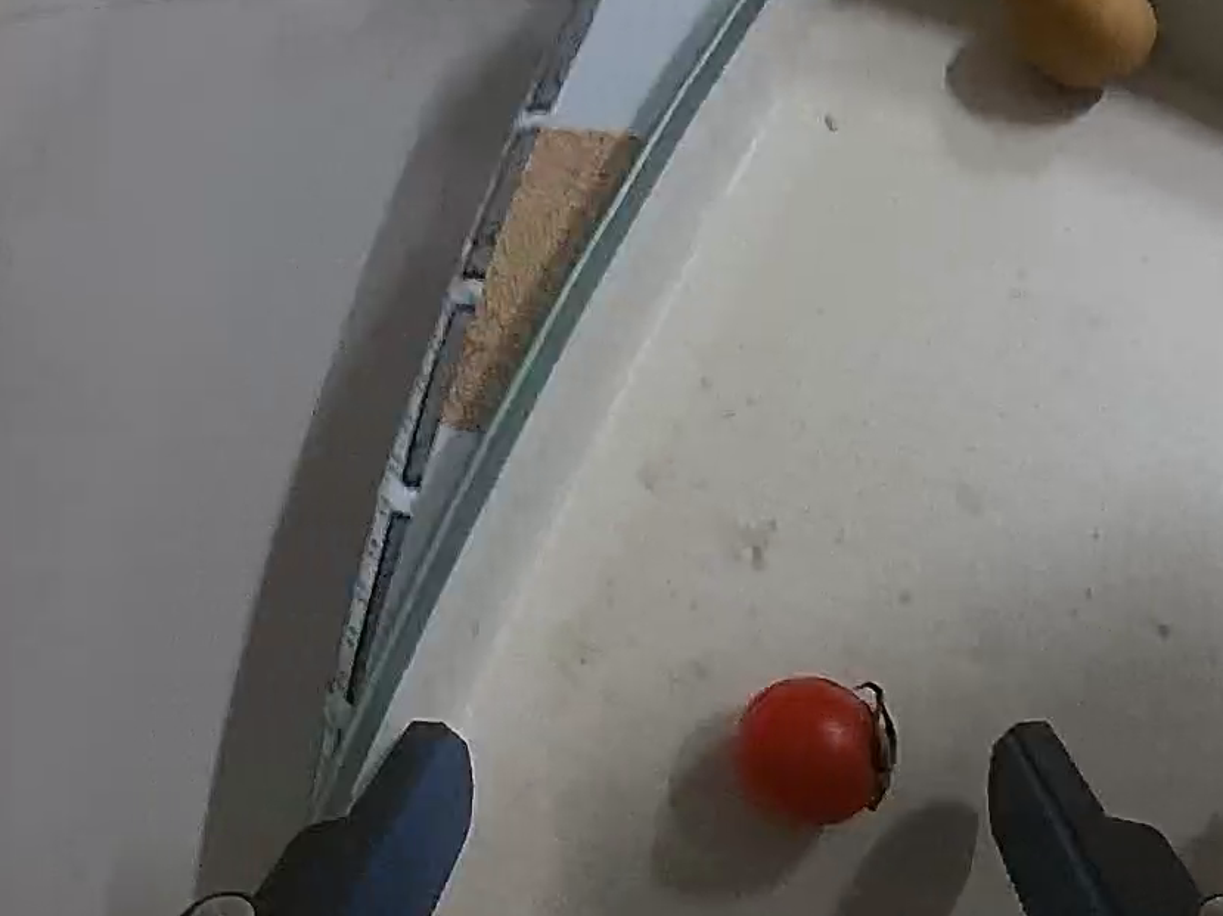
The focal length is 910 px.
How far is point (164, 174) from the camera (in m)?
0.846
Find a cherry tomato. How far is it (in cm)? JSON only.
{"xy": [806, 753], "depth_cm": 11.7}
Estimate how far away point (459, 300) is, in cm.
15.9
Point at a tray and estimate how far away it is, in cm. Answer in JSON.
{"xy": [1020, 435], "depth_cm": 14.3}
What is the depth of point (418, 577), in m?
0.113
